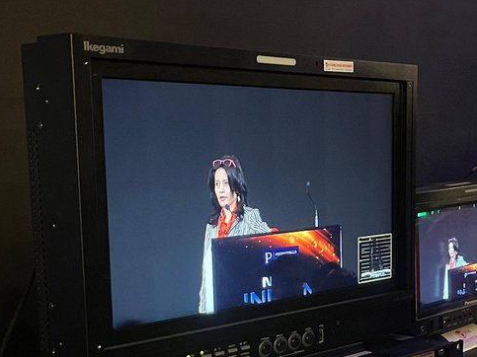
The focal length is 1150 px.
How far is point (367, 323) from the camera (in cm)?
126.2
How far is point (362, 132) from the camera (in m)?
1.24
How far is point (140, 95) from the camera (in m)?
1.02
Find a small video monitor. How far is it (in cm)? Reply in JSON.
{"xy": [468, 245], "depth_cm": 146.4}
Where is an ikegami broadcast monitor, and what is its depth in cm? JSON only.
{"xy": [211, 208], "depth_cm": 109.0}
